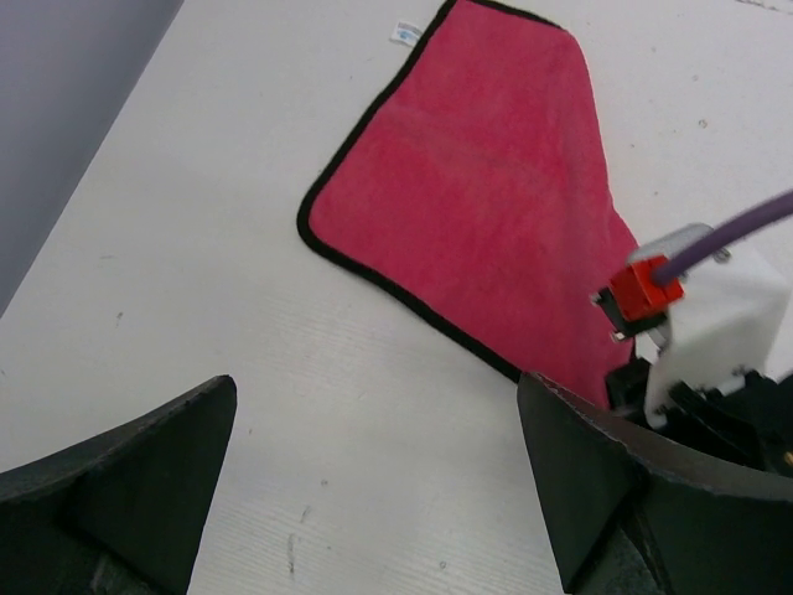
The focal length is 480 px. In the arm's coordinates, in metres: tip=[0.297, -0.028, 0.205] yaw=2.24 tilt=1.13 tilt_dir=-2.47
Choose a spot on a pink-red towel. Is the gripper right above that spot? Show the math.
Pink-red towel: pixel (464, 197)
Spot straight below the gripper: (388, 417)
Error right in the picture ≈ 0.056 m
Error up in the picture ≈ 0.166 m
Picture right, in the arm's axes = (cos(yaw), sin(yaw)) = (cos(2.24), sin(2.24)) = (-0.620, 0.784)
Picture up, in the arm's axes = (-sin(yaw), cos(yaw)) = (-0.784, -0.620)
Move = error right × picture right + error up × picture up = 0.056 × (-0.620, 0.784) + 0.166 × (-0.784, -0.620) = (-0.165, -0.059) m
New position = tip + move = (0.297, -0.028) + (-0.165, -0.059) = (0.132, -0.087) m
Distance to move = √((-0.165)² + (-0.059)²) = 0.175 m
Lined up (within 0.02 m)? 0.175 ≥ 0.02, so no
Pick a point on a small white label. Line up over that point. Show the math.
Small white label: pixel (405, 34)
Spot straight below the gripper: (388, 417)
Error right in the picture ≈ 0.011 m
Error up in the picture ≈ 0.328 m
Picture right, in the arm's axes = (cos(yaw), sin(yaw)) = (cos(2.24), sin(2.24)) = (-0.620, 0.784)
Picture up, in the arm's axes = (-sin(yaw), cos(yaw)) = (-0.784, -0.620)
Move = error right × picture right + error up × picture up = 0.011 × (-0.620, 0.784) + 0.328 × (-0.784, -0.620) = (-0.264, -0.195) m
New position = tip + move = (0.297, -0.028) + (-0.264, -0.195) = (0.033, -0.223) m
Distance to move = √((-0.264)² + (-0.195)²) = 0.328 m
Lined up before the move (within 0.02 m)? 0.328 ≥ 0.02, so no
